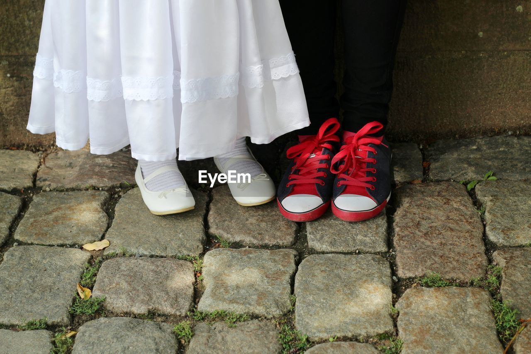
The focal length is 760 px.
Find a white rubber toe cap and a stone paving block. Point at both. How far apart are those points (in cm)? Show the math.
White rubber toe cap: pixel (354, 202), depth ~ 127.7 cm
Stone paving block: pixel (146, 285), depth ~ 119.3 cm
Offset in the image plane ~ 35.9 cm
Depth offset = 127.7 - 119.3 = 8.4 cm
Distance = sqrt(offset in the image plane**2 + depth offset**2) = sqrt(35.9**2 + 8.4**2) = 36.9 cm
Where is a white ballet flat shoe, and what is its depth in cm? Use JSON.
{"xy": [252, 188], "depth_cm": 135.4}
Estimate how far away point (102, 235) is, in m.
1.309
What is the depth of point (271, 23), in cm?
121.1
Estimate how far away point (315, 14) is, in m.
1.294
